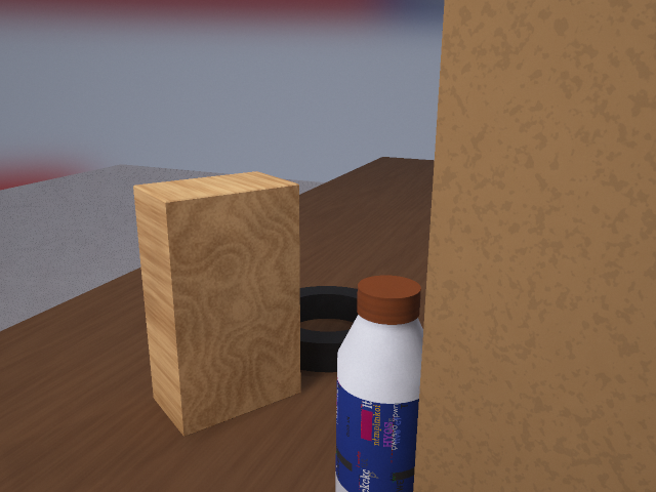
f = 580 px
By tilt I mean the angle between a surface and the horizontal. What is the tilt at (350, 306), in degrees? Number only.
90
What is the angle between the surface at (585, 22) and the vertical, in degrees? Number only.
0
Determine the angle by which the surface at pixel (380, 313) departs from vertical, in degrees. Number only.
0
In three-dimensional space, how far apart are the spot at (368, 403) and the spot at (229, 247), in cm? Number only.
12.8
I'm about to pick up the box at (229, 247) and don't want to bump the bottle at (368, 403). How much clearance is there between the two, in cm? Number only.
8.3
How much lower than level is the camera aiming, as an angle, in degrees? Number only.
18
